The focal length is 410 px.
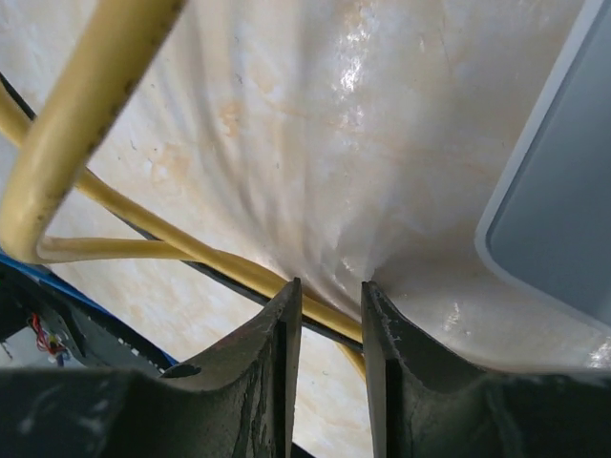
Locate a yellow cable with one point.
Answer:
(81,95)

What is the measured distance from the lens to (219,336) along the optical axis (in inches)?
9.74

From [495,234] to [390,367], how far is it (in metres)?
0.04

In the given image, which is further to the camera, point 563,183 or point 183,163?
point 183,163

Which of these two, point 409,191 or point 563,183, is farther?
point 409,191

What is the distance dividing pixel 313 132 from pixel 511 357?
0.10 meters

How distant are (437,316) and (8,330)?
1.539 ft

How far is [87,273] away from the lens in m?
0.33

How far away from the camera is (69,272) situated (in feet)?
1.17

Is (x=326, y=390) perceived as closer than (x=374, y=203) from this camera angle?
No

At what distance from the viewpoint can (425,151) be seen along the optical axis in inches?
4.30

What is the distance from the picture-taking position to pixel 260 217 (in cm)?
16.7

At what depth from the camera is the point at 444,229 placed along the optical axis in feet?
0.39

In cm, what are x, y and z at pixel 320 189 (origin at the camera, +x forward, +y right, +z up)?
(14.0, 0.5, 1.3)

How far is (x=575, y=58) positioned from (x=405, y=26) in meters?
0.04

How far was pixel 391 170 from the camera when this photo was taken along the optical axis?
0.12 metres

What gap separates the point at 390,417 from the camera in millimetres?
77

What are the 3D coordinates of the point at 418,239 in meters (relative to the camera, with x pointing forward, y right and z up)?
(0.125, 0.035, -0.003)
